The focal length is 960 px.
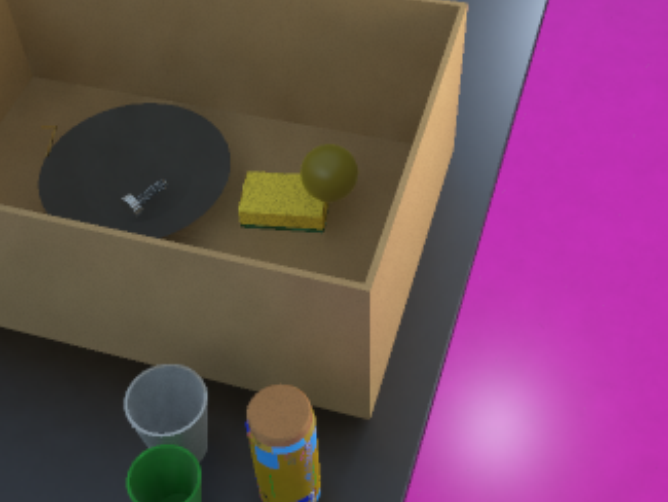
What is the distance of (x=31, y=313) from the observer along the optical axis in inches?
40.33

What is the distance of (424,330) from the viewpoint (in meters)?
1.053

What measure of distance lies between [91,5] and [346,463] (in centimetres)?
65.6

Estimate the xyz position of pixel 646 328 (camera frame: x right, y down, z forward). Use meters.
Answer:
(0.693, 0.172, 2.185)

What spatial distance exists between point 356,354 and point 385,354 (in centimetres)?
10.5

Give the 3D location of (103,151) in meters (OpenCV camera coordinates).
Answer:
(-0.296, -0.128, 1.230)

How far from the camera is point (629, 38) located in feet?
9.214

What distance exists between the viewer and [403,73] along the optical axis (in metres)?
1.143

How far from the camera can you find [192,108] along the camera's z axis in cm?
128.3

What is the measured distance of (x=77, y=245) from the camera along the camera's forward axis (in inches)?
35.16

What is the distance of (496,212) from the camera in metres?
2.411

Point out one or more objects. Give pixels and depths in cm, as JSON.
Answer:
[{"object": "ball", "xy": [329, 173], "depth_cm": 107.9}, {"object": "plate", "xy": [134, 165], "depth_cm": 121.4}, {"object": "jar", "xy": [284, 449], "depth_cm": 81.5}, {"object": "cup", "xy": [169, 408], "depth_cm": 96.4}]

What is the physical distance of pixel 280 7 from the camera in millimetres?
1119

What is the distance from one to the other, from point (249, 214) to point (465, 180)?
27.0cm
